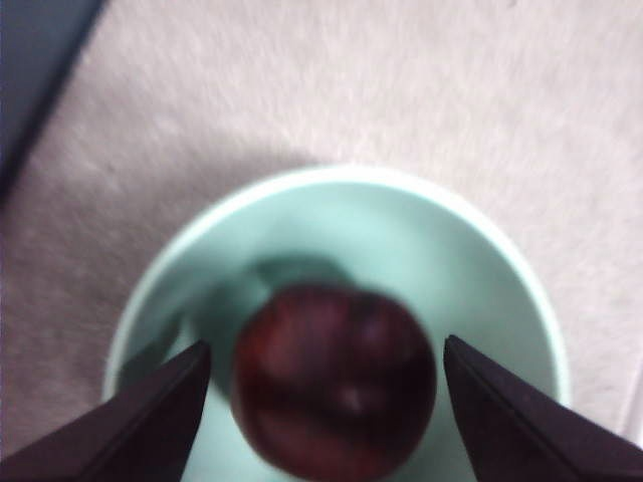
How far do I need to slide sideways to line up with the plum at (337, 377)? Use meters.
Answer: 0.001 to the right
